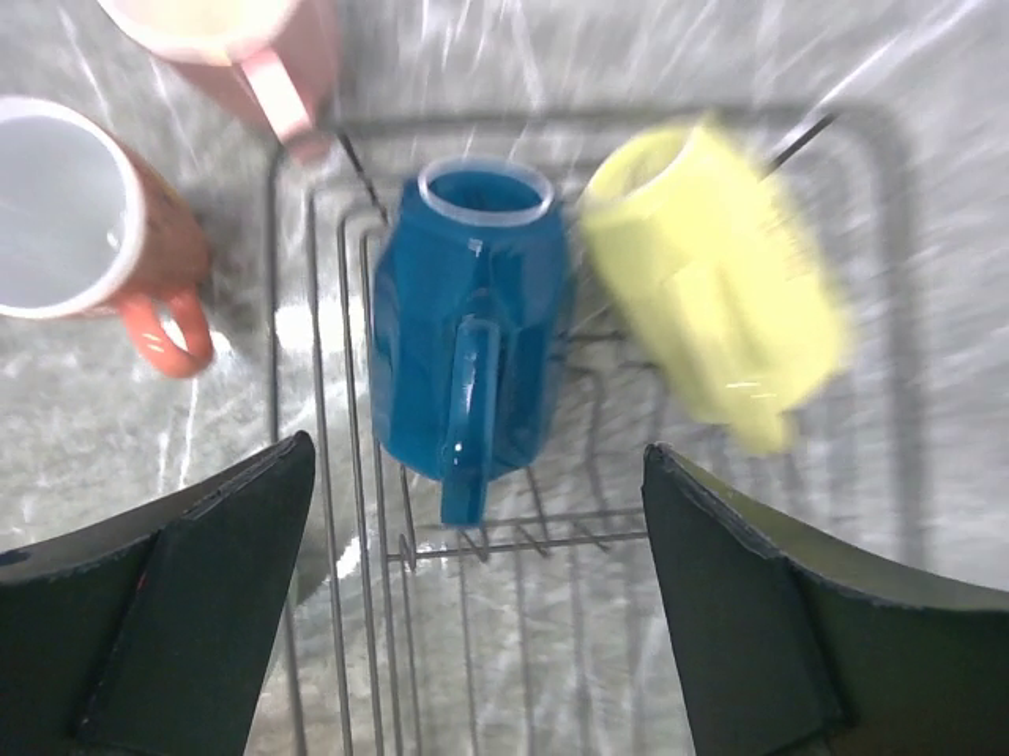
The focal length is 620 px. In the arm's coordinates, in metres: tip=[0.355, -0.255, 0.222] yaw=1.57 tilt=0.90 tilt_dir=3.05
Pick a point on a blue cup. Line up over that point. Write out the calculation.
Blue cup: at (472, 339)
Spot straight below the gripper: (465, 437)
Offset right in the image ≈ 0.002 m
Offset up in the image ≈ 0.033 m
Image right, in the arm's axes = (cos(yaw), sin(yaw)) = (cos(1.57), sin(1.57)) = (0.001, 1.000)
Image up, in the arm's axes = (-sin(yaw), cos(yaw)) = (-1.000, 0.001)
Move = offset right · image right + offset up · image up = 0.002 · (0.001, 1.000) + 0.033 · (-1.000, 0.001) = (-0.033, 0.002) m
Target = tip + move = (0.355, -0.255) + (-0.033, 0.002) = (0.322, -0.253) m
Length of the move = √((-0.033)² + 0.002²) = 0.033 m
Lined up before moving (within 0.02 m)? 0.033 ≥ 0.02, so no
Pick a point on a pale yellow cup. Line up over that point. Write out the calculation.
Pale yellow cup: at (719, 292)
Spot straight below the gripper: (465, 437)
Offset right in the image ≈ 0.095 m
Offset up in the image ≈ 0.054 m
Image right, in the arm's axes = (cos(yaw), sin(yaw)) = (cos(1.57), sin(1.57)) = (0.001, 1.000)
Image up, in the arm's axes = (-sin(yaw), cos(yaw)) = (-1.000, 0.001)
Move = offset right · image right + offset up · image up = 0.095 · (0.001, 1.000) + 0.054 · (-1.000, 0.001) = (-0.054, 0.095) m
Target = tip + move = (0.355, -0.255) + (-0.054, 0.095) = (0.301, -0.160) m
Length of the move = √((-0.054)² + 0.095²) = 0.109 m
Lined up before moving (within 0.02 m)? 0.109 ≥ 0.02, so no
